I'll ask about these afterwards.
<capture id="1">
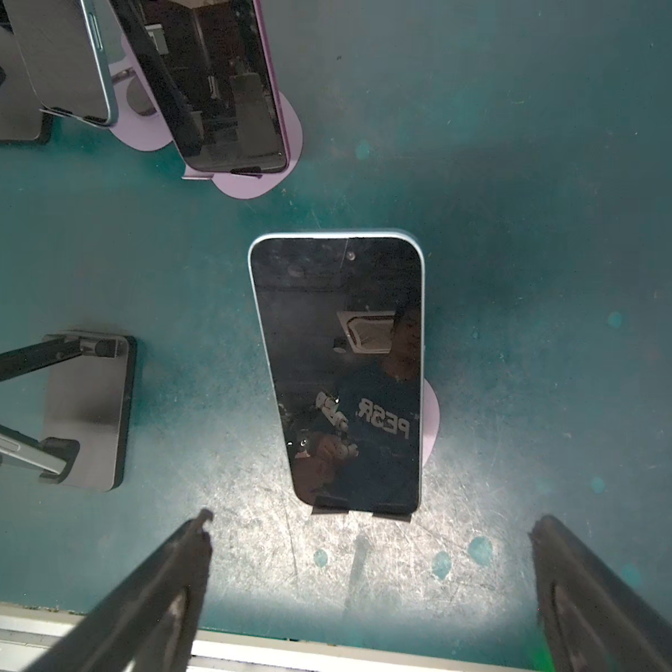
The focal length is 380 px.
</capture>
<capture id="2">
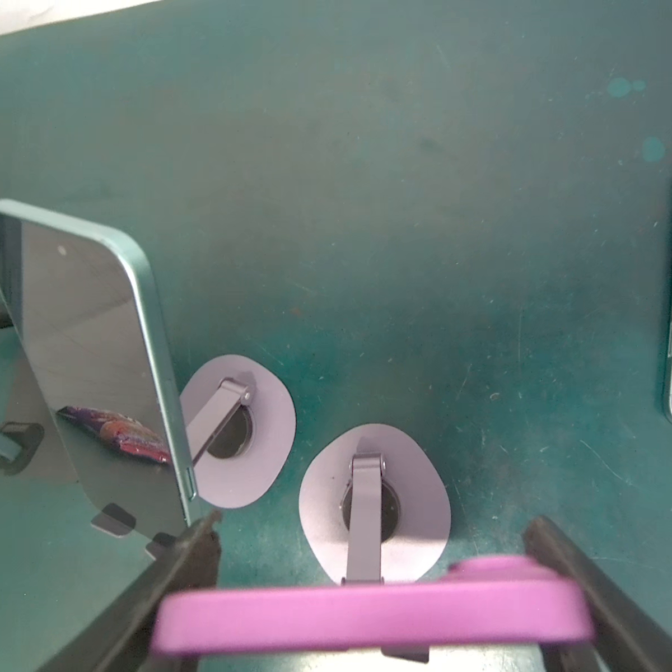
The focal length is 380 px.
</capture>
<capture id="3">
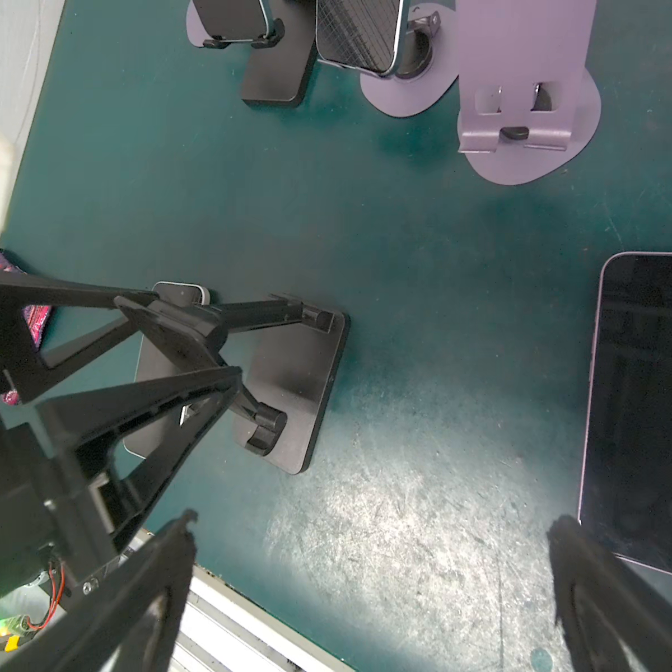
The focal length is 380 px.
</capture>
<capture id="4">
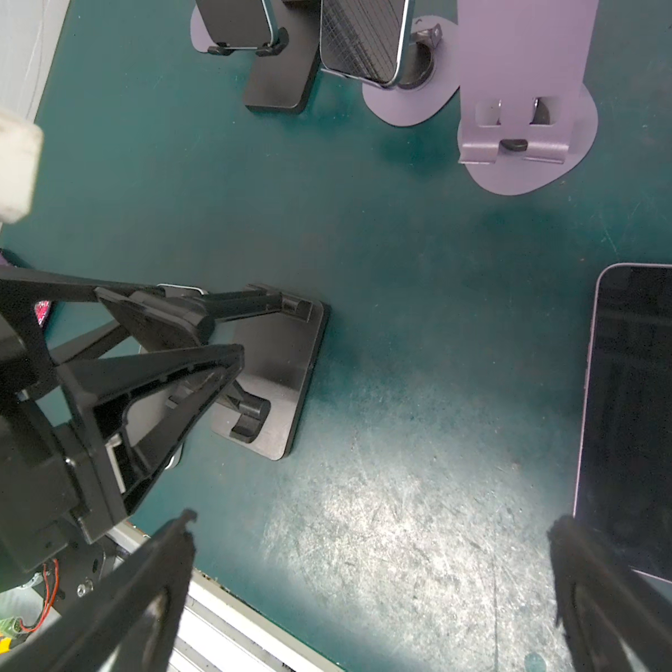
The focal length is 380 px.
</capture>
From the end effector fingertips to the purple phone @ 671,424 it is 180 mm.
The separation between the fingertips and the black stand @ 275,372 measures 210 mm.
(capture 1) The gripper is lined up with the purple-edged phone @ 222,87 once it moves 79 mm left and 103 mm up.
